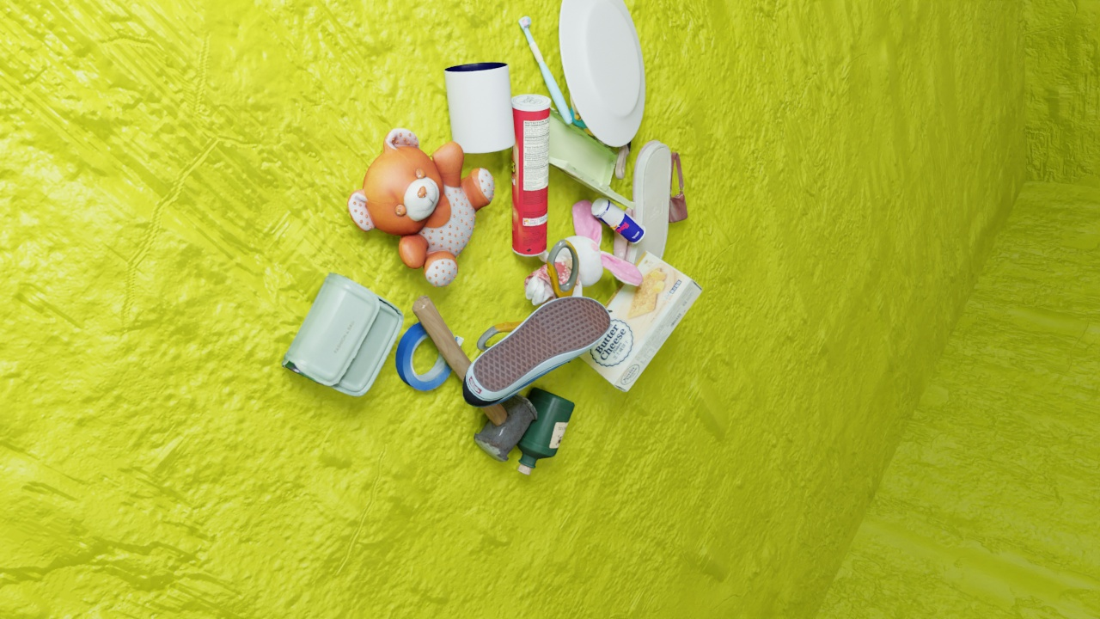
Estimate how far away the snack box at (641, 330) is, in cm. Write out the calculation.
Edges: (677, 269), (600, 375)
Physical span across the view ≈ 21.1 cm
Apparent span = √((677 − 600)² + (375 − 269)²) = 131 px
Focal length ≈ 790 px
Depth = focal length × physical span ÷ apparent span = 790 × 21.1 ÷ 131 = 127.2 cm
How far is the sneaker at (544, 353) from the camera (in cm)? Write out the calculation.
Edges: (463, 395), (607, 309)
Physical span across the view ≈ 23.1 cm
Apparent span = √((607 − 463)² + (395 − 309)²) = 168 px
Depth = focal length × physical span ÷ apparent span = 790 × 23.1 ÷ 168 = 108.6 cm
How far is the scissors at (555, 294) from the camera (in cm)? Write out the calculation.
Edges: (575, 249), (486, 360)
Physical span across the view ≈ 20.2 cm
Apparent span = √((575 − 486)² + (360 − 249)²) = 142 px
Depth = focal length × physical span ÷ apparent span = 790 × 20.2 ÷ 142 = 112.4 cm
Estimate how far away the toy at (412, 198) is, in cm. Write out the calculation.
Edges: (462, 150), (399, 255)
Physical span across the view ≈ 14.6 cm
Apparent span = √((462 − 399)² + (255 − 150)²) = 122 px
Depth = focal length × physical span ÷ apparent span = 790 × 14.6 ÷ 122 = 94.5 cm
